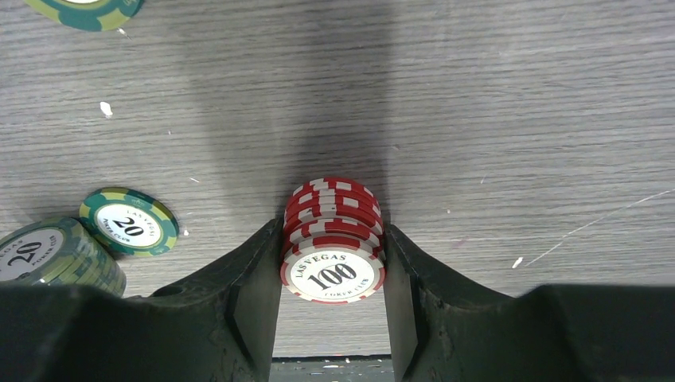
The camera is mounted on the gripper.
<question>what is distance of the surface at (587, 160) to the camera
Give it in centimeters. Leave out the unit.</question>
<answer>12.9</answer>
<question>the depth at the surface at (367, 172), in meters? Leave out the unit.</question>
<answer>0.133</answer>
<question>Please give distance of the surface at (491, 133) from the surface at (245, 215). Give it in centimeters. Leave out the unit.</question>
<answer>10.3</answer>
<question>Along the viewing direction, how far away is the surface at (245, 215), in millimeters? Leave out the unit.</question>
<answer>148</answer>
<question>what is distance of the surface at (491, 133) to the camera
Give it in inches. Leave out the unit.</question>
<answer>4.8</answer>
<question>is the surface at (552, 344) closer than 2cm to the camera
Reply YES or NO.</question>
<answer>NO</answer>
